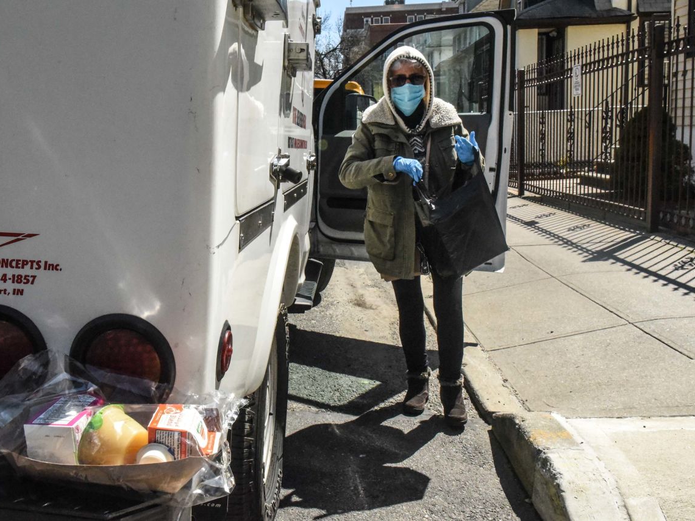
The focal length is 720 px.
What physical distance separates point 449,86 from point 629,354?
2.26m

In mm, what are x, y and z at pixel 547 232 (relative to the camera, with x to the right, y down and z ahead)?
(2513, -353, 9118)

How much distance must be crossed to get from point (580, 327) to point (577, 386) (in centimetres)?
105

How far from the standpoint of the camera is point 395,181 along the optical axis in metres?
3.72

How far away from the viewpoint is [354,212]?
5238 millimetres

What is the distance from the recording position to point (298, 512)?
3179mm

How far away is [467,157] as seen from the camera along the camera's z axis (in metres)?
3.72

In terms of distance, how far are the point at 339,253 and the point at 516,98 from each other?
1039 cm

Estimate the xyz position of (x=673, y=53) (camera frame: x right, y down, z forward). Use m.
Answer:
(3.58, -2.27, 7.95)

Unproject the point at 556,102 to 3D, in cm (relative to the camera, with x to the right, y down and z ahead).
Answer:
(597, -452, 2072)

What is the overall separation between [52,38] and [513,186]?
13532 mm

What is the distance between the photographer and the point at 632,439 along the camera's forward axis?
3.49 m

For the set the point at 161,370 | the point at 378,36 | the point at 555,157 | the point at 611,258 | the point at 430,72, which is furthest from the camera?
the point at 378,36

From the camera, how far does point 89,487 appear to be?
1.74 metres

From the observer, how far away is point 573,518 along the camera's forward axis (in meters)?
2.88

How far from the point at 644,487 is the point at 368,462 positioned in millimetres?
1296

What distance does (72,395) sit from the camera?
1876mm

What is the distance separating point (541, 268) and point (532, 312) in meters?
1.43

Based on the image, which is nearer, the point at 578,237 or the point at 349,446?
the point at 349,446

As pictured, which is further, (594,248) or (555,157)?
(555,157)

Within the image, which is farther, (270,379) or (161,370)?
(270,379)

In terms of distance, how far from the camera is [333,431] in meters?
4.01

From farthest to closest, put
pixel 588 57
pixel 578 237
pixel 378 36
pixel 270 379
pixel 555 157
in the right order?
pixel 378 36, pixel 555 157, pixel 588 57, pixel 578 237, pixel 270 379
